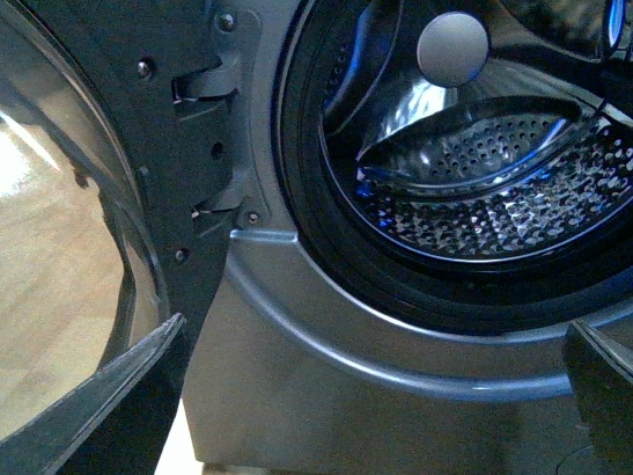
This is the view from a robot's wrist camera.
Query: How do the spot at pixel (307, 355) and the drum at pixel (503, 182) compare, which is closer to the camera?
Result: Of the spot at pixel (307, 355) and the drum at pixel (503, 182), the shallower in depth is the spot at pixel (307, 355).
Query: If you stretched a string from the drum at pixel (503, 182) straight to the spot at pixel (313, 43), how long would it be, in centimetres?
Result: The Euclidean distance from the drum at pixel (503, 182) to the spot at pixel (313, 43) measures 52.8 centimetres.
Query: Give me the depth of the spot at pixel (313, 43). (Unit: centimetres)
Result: From where the picture was taken, the spot at pixel (313, 43) is about 31.1 centimetres away.
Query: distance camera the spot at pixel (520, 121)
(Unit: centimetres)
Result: From the lens, the spot at pixel (520, 121) is about 76.2 centimetres away.
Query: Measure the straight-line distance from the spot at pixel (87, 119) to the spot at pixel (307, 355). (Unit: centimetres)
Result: The estimated distance from the spot at pixel (307, 355) to the spot at pixel (87, 119) is 31.8 centimetres.
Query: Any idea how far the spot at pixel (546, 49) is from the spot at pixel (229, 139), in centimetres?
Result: The 3D distance between the spot at pixel (546, 49) and the spot at pixel (229, 139) comes to 62.0 centimetres.
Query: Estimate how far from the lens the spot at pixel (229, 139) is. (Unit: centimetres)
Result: In this image, the depth of the spot at pixel (229, 139) is roughly 32.9 centimetres.
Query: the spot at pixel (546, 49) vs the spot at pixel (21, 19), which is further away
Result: When the spot at pixel (546, 49) and the spot at pixel (21, 19) are compared by camera distance, the farther is the spot at pixel (546, 49).
